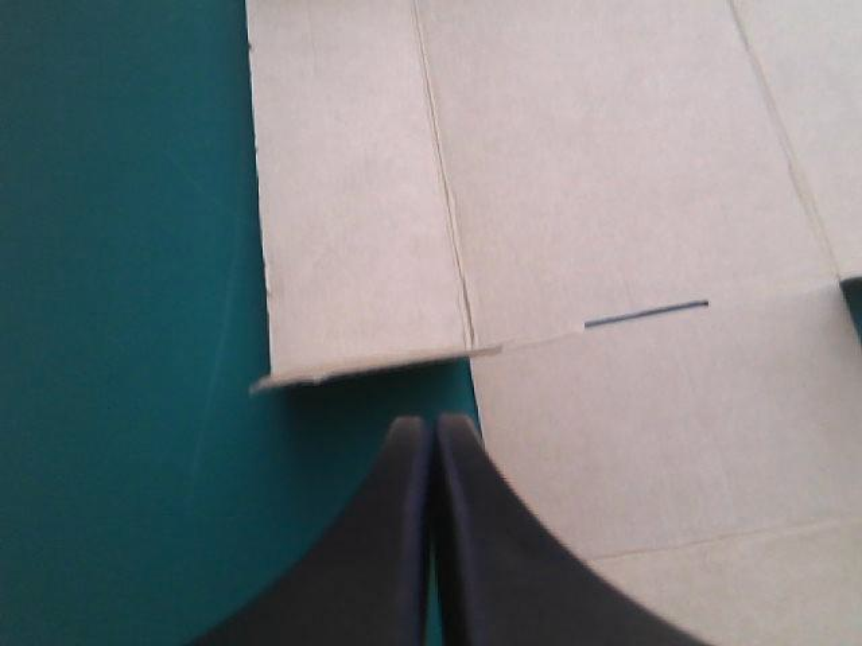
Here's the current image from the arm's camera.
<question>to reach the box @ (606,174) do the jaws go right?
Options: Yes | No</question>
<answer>Yes</answer>
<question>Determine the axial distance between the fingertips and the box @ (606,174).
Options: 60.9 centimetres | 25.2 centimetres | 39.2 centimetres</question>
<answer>25.2 centimetres</answer>
